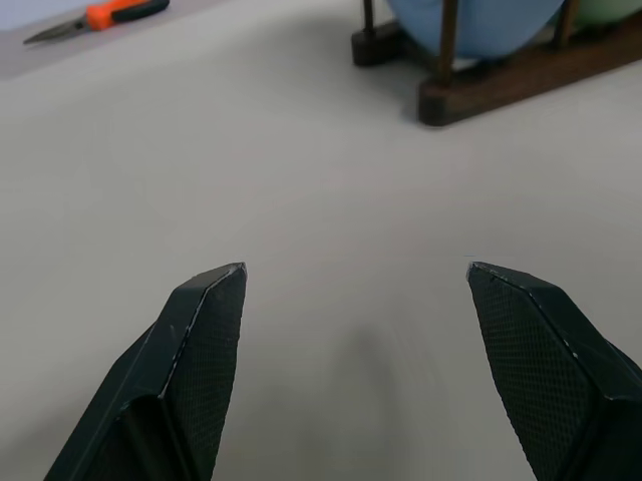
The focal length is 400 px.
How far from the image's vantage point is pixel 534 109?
214 mm

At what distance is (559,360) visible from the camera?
6.5 centimetres

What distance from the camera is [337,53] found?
0.297 m

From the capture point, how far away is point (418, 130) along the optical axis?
21.4 cm

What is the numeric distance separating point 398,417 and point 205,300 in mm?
68

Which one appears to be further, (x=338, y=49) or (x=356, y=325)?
(x=338, y=49)

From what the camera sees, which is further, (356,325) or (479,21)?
(479,21)

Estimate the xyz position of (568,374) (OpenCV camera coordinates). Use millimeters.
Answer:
(40, 21, 63)

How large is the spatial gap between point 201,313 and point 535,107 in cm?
21.8

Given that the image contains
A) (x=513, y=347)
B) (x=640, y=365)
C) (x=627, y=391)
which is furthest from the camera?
(x=640, y=365)

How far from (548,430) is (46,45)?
0.568 metres

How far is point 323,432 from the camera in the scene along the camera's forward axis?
109mm

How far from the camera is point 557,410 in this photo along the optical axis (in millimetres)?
65

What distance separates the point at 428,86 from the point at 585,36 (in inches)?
3.85

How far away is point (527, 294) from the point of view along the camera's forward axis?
0.247 feet

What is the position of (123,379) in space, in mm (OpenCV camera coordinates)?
(-30, 21, 60)

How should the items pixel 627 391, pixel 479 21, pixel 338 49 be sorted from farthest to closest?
1. pixel 338 49
2. pixel 479 21
3. pixel 627 391

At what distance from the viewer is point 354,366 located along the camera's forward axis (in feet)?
0.405

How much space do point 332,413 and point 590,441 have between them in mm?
69

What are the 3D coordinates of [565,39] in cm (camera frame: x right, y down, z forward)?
(13.6, -11.3, 21.8)

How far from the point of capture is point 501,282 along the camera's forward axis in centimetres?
8.6

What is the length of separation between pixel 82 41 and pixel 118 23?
0.052m

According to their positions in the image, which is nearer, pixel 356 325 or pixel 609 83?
pixel 356 325
